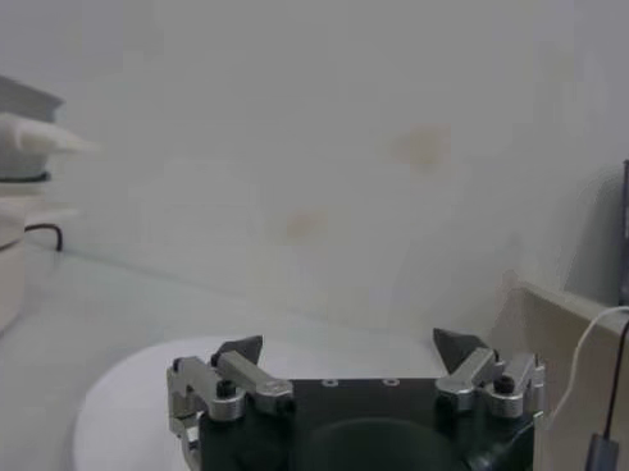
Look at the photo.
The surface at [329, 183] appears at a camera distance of 69 centimetres.
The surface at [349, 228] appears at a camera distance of 70 centimetres.
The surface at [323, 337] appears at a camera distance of 62 centimetres.
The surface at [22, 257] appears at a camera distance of 40 centimetres.
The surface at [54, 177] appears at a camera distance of 66 centimetres.
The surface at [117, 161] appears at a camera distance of 66 centimetres.
